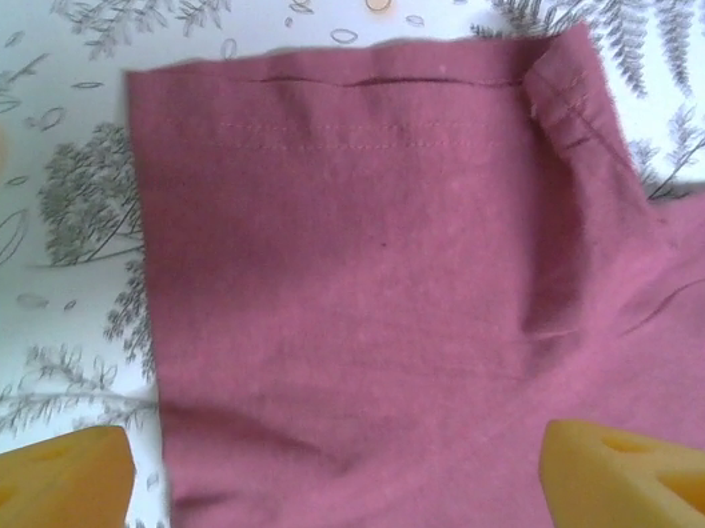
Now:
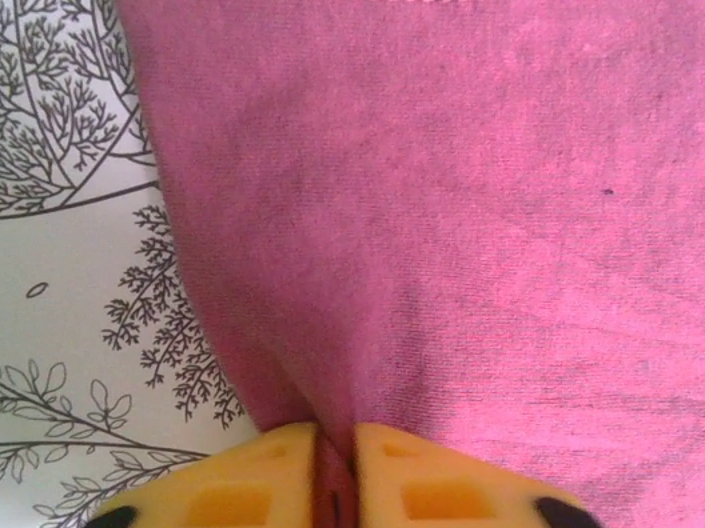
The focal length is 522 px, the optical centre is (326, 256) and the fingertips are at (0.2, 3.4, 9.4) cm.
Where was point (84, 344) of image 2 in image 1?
[93, 335]
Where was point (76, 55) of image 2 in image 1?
[102, 185]
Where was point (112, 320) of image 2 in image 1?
[109, 322]
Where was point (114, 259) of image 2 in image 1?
[112, 288]
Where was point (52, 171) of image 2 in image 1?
[84, 242]
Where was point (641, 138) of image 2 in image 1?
[398, 216]
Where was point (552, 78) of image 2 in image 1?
[348, 186]
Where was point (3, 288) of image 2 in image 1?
[52, 304]
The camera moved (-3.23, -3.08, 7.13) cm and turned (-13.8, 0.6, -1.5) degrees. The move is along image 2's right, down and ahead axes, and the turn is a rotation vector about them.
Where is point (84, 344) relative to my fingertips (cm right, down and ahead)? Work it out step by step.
In image 1: (93, 335)
Lens distortion: small
With the camera's turn undone = (93, 335) rotated by (13.8, -0.6, 1.5) degrees = (87, 202)
Parallax in y = 202 − 344 = -142 px
Pixels from centre = 202 − 256 = -54 px
Depth = (focal length × move down − pixels from centre × move ahead) / parallax = (522 × (-3.08) − (-54) × 7.13) / (-142) = (-1607.76 − (-385.02)) / (-142) = -1222.74 / (-142) = 8.6 cm
Right of the camera = (x − centre x) × depth / focal length = (84 − 326) × 8.6 / 522 = -4.0 cm
Down from the camera = (y − centre y) × depth / focal length = (344 − 256) × 8.6 / 522 = 1.4 cm
From the fingertips = (right, down, depth) − fingertips = (-4.0, 1.4, 8.6) − (0.2, 3.4, 9.4) = (-4.2, -2.0, -0.8) cm
Would closing now pinch that exact spot? no
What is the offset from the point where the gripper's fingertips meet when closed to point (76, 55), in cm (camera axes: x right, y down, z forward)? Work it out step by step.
In image 1: (102, 185)
Lens distortion: small
With the camera's turn undone = (102, 185) rotated by (13.8, -0.6, 1.5) degrees = (84, 43)
Parallax in y = 43 − 55 = -12 px
Pixels from centre = 43 − 256 = -213 px
Depth = (focal length × move down − pixels from centre × move ahead) / parallax = (522 × (-3.08) − (-213) × 7.13) / (-12) = (-1607.76 − (-1518.69)) / (-12) = -89.07 / (-12) = 7.4 cm
Right of the camera = (x − centre x) × depth / focal length = (76 − 326) × 7.4 / 522 = -3.5 cm
Down from the camera = (y − centre y) × depth / focal length = (55 − 256) × 7.4 / 522 = -2.8 cm
From the fingertips = (right, down, depth) − fingertips = (-3.5, -2.8, 7.4) − (0.2, 3.4, 9.4) = (-3.7, -6.2, -2.0) cm
Would closing now pinch that exact spot? no
